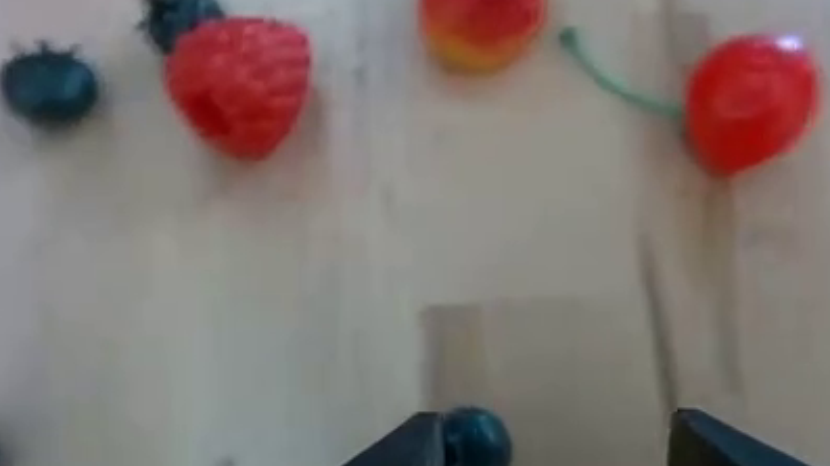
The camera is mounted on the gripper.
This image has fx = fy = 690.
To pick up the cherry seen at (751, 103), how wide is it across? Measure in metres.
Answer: Close to 0.024 m.
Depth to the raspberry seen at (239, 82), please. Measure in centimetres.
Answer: The camera is 11.4 cm from the raspberry seen at (239, 82).
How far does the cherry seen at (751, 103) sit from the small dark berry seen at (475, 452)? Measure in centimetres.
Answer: ~8.1 cm
